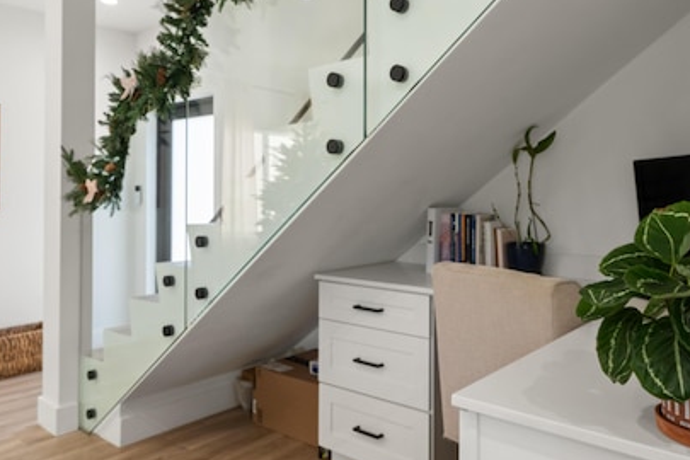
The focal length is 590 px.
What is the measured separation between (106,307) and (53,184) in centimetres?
67

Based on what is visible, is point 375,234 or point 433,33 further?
point 375,234

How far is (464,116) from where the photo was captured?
6.78 ft

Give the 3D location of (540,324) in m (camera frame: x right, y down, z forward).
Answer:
(0.57, 0.27, 1.69)

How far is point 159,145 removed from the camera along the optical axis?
2.50 metres

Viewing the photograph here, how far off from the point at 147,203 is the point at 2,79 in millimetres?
2220

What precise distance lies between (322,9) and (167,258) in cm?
125

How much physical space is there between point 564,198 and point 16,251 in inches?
144

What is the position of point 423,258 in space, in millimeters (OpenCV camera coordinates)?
(407, 141, 3035)

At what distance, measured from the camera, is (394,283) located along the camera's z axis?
2383 millimetres

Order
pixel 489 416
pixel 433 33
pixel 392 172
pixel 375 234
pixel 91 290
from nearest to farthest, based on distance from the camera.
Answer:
pixel 489 416 < pixel 433 33 < pixel 392 172 < pixel 375 234 < pixel 91 290

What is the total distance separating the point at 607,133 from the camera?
2450 mm

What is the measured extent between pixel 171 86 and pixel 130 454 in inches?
66.3

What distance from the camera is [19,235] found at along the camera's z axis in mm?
4268

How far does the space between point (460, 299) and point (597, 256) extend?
957 mm

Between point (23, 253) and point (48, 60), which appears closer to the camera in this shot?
point (48, 60)

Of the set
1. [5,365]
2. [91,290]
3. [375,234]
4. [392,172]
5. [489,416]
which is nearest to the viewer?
[489,416]

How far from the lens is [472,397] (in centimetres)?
115

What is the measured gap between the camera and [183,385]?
126 inches

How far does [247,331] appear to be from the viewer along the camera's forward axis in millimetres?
2852

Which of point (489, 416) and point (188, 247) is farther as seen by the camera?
point (188, 247)

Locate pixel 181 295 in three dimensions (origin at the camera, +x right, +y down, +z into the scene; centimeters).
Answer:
(-66, 26, 251)

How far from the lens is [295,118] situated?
207cm
